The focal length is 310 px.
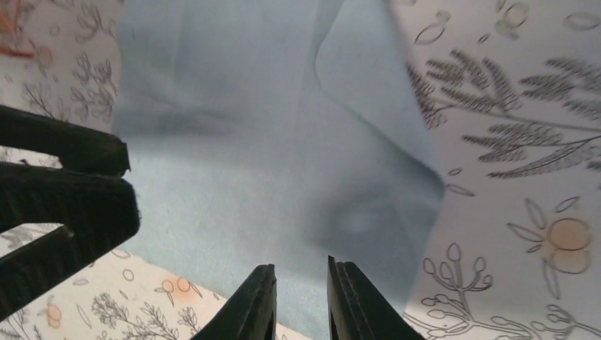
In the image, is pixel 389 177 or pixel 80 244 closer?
pixel 80 244

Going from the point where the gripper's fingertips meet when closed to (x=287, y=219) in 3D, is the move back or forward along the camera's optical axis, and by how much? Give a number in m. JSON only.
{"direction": "forward", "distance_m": 0.023}

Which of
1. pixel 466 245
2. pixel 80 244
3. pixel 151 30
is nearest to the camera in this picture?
pixel 80 244

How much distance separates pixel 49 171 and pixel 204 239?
0.235 feet

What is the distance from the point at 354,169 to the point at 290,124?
2.9 centimetres

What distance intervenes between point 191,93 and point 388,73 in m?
0.076

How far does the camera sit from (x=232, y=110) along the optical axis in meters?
0.118

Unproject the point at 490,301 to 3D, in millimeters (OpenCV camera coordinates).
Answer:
(63, 43, 100)

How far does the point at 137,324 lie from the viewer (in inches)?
5.80

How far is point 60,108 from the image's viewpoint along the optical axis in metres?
0.145

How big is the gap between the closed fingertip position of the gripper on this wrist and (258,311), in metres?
0.030

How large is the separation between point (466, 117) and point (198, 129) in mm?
98

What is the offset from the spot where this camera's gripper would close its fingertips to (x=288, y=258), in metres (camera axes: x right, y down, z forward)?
(-0.007, 0.000, 0.024)

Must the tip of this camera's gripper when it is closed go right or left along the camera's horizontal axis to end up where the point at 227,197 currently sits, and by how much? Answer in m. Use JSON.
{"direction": "left", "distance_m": 0.032}

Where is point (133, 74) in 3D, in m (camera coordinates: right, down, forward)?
(-0.072, -0.043, 0.130)

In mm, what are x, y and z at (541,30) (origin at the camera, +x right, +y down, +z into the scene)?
(69, -41, 87)

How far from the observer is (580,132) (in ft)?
0.288

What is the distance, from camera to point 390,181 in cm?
10.5

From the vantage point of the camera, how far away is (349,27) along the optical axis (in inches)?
4.03

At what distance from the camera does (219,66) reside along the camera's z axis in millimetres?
118

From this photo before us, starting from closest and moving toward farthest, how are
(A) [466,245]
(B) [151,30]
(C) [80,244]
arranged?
(C) [80,244] → (A) [466,245] → (B) [151,30]

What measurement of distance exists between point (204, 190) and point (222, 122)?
0.097 feet

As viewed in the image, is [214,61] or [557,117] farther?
[214,61]

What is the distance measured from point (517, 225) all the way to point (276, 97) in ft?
0.300

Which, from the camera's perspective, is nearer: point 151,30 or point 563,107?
point 563,107

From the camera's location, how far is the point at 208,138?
12.3 cm

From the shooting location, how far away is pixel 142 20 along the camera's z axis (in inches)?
4.94
